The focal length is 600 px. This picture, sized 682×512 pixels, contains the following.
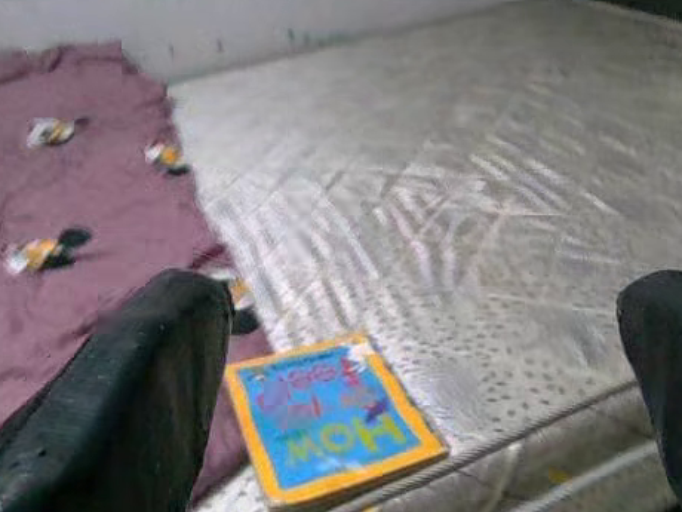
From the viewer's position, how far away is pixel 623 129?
0.999 meters

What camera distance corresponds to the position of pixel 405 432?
54.7 centimetres

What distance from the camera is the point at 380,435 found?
0.547 m

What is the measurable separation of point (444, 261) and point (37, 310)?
512mm

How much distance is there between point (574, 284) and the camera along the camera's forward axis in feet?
2.291

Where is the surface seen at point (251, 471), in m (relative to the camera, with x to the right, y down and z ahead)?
(-0.081, 0.195, 0.556)

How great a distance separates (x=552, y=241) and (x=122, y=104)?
0.945 m

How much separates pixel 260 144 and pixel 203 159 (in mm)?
106

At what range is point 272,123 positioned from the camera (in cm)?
121.3

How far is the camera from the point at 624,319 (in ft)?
0.330

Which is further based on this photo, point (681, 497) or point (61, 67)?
point (61, 67)

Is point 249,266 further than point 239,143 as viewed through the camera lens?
No

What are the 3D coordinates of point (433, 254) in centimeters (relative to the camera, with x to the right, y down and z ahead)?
(12.2, -0.2, 78.5)

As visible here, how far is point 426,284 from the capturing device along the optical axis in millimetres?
736

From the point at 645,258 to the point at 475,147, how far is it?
1.247 ft

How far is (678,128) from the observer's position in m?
0.978

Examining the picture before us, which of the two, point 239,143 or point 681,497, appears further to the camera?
point 239,143

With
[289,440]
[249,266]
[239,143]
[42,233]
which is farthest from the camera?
[239,143]

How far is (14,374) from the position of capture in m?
0.677

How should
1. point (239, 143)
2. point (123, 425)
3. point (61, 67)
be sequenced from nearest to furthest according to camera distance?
point (123, 425) → point (239, 143) → point (61, 67)

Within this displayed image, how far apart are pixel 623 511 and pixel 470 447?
0.692ft

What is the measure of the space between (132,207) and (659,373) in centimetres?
95.5

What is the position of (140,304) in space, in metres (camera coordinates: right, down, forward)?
(-0.027, 0.007, 0.085)
